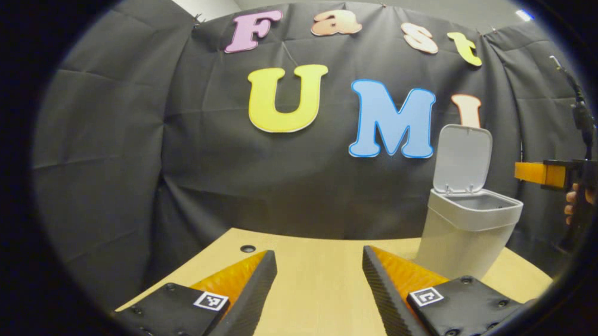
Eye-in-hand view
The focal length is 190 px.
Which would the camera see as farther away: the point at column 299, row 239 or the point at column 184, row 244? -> The point at column 184, row 244.
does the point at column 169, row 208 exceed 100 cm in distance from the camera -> No.
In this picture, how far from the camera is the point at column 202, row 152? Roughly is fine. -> 55 cm.
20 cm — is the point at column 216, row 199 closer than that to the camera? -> No.
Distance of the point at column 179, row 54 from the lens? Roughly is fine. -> 52 cm.
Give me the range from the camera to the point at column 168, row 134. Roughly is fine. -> 56 cm.
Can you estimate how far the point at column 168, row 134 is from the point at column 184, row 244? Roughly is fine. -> 49 cm.
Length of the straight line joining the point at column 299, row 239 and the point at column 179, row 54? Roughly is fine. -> 89 cm.
